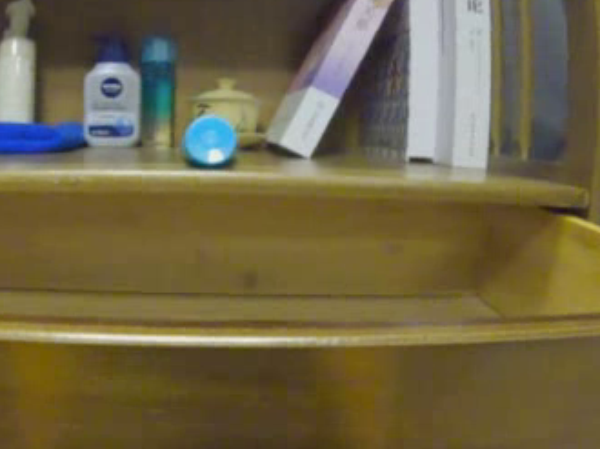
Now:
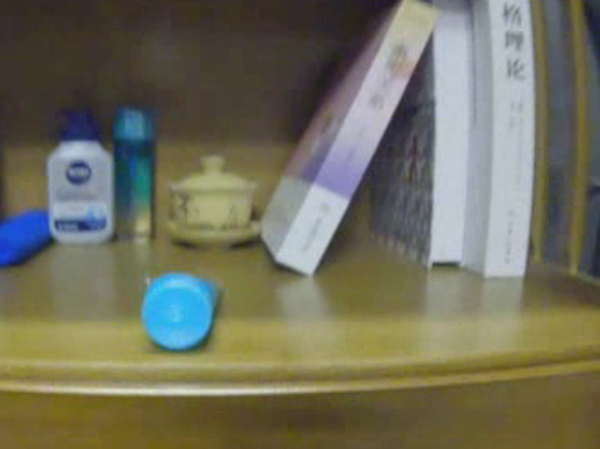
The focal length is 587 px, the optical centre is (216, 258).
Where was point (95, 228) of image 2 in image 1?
[123, 133]
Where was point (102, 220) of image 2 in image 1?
[130, 128]
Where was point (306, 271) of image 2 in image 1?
[305, 154]
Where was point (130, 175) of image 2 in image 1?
[154, 92]
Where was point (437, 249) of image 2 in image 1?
[413, 147]
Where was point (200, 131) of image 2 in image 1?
[216, 57]
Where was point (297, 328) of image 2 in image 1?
[298, 169]
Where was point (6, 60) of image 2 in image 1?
out of view
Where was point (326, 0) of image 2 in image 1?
out of view
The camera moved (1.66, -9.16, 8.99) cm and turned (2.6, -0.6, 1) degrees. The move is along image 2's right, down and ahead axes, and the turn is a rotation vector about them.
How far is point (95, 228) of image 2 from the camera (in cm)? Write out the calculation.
Same point in image 1: (123, 133)
Lens distortion: too large to triangulate
Depth ≈ 53.8 cm
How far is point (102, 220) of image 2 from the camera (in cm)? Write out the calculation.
Same point in image 1: (130, 128)
Lens distortion: too large to triangulate
Depth ≈ 53.7 cm
